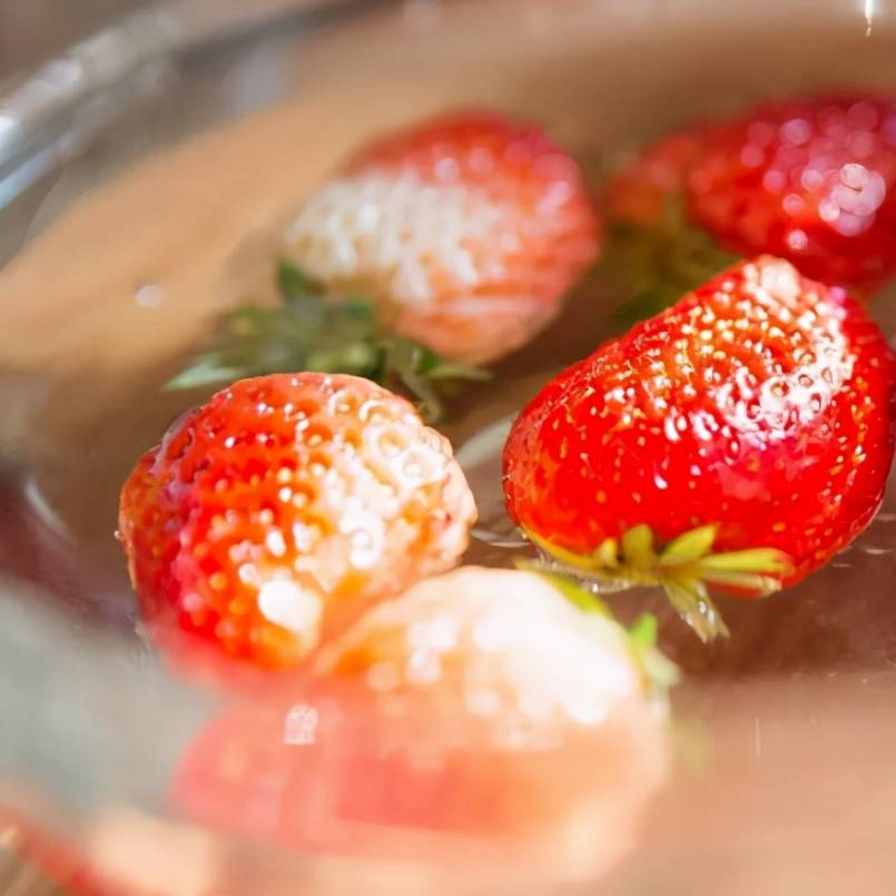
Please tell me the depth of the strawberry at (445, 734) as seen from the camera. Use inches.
6.0 in
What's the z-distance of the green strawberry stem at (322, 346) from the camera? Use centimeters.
19.6 cm
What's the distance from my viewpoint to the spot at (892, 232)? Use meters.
0.208 m
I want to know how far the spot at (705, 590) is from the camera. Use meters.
0.173 m
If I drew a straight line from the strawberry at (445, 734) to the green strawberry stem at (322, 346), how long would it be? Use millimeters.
56 mm
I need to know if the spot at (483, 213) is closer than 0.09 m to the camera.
no
